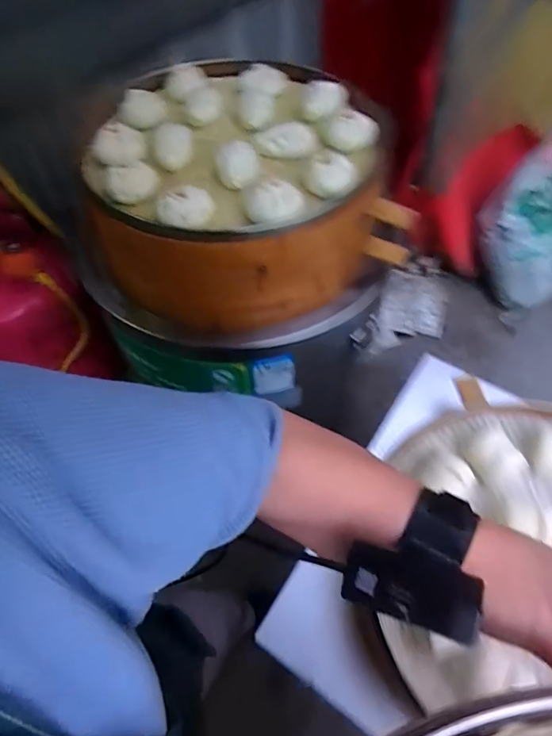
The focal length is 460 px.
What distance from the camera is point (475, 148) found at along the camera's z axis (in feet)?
4.72

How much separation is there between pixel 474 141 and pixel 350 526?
4.946 feet

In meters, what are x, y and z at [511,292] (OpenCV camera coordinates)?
(0.830, -0.267, 1.622)

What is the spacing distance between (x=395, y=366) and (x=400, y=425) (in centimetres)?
82.1

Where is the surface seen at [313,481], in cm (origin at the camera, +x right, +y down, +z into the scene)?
(2.4, 7.2, 29.2)

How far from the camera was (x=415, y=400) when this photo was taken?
85.0 centimetres

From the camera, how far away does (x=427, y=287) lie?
1742mm

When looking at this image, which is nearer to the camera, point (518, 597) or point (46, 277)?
point (518, 597)

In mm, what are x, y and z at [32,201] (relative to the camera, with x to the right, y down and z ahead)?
(-516, -354, 974)

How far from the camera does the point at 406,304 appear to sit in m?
1.73

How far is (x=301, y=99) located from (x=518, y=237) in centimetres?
108.7

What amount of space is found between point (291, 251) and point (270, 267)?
43 mm

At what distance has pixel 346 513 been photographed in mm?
292

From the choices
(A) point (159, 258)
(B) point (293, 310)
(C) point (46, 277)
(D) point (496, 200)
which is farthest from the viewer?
(D) point (496, 200)

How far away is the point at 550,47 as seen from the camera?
1.24m

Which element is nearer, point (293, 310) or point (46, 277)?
point (293, 310)

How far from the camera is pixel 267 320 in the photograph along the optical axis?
0.74 m

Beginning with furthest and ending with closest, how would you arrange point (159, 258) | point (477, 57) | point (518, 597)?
point (477, 57), point (159, 258), point (518, 597)

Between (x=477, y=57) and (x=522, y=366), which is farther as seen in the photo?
(x=522, y=366)

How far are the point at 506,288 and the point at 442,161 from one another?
19.67 inches

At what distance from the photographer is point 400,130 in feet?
4.53

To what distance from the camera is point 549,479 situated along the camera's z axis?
0.66m

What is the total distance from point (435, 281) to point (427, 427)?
1140 mm
